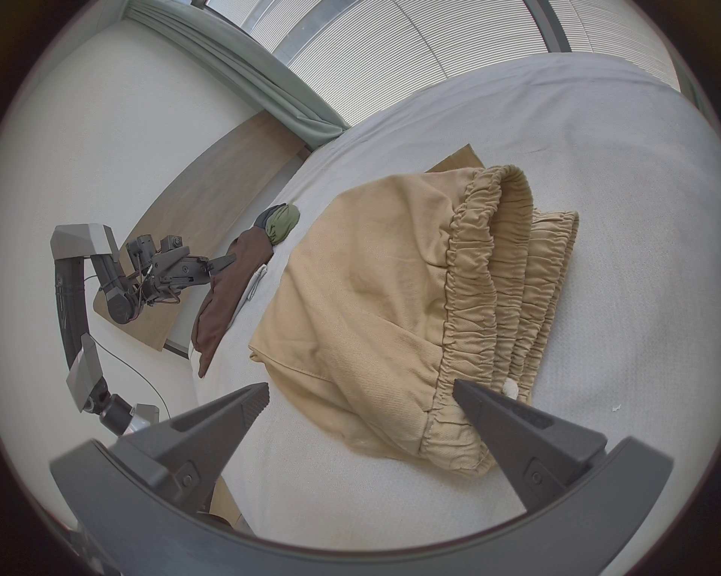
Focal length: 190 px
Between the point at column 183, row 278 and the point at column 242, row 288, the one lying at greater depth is the point at column 242, row 288.
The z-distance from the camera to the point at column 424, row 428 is 7.8 cm.
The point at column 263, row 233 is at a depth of 49.0 cm.
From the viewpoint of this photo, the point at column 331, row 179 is 46.6 cm away.
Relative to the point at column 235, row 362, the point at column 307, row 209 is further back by 17.1 cm.
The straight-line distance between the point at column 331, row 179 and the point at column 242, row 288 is 35.1 cm.
